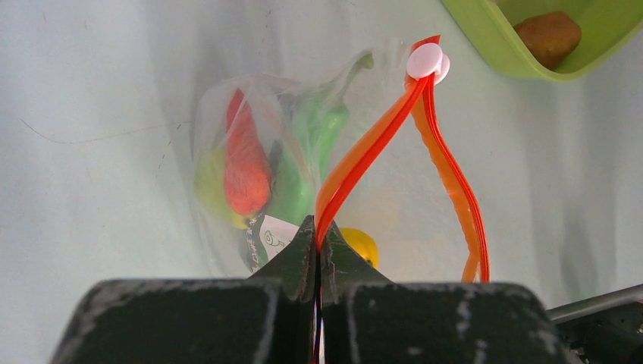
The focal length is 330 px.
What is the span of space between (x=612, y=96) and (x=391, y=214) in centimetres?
37.5

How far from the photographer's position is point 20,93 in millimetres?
303

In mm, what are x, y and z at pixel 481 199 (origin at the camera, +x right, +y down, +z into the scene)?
(204, 22, 421)

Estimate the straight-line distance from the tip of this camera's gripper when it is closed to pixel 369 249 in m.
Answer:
0.236

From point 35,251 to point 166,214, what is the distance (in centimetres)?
12.2

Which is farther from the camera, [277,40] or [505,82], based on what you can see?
[505,82]

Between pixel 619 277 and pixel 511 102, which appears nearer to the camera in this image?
pixel 511 102

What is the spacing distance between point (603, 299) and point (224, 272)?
21.07 inches

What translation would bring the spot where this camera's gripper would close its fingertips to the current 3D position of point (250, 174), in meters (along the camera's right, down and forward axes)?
(-0.073, -0.028, 0.185)

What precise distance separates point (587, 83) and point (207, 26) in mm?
503

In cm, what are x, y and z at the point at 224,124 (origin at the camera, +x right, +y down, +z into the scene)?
(-10.5, -6.1, 34.2)

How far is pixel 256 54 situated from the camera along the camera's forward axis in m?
0.350

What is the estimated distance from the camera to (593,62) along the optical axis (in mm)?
355

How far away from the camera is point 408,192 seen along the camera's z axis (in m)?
0.397

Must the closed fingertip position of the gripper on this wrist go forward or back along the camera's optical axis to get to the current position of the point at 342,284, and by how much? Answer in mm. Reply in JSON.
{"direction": "back", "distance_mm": 74}

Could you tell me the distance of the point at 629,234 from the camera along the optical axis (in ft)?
1.574

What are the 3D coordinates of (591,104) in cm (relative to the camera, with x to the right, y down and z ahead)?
(37.7, -11.0, 45.4)

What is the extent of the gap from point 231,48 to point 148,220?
0.651 ft

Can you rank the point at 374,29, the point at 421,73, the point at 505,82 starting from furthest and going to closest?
the point at 505,82, the point at 374,29, the point at 421,73

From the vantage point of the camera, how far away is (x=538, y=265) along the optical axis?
1.464ft

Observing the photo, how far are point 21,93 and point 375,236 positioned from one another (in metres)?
0.386

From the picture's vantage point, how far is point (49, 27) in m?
0.306

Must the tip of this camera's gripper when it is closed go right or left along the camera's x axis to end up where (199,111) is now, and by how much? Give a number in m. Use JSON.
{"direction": "left", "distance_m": 0.129}

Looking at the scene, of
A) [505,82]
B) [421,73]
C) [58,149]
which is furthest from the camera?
[505,82]

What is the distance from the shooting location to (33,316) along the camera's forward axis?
1.027 feet

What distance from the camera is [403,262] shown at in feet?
1.312

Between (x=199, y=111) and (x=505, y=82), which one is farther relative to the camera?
(x=505, y=82)
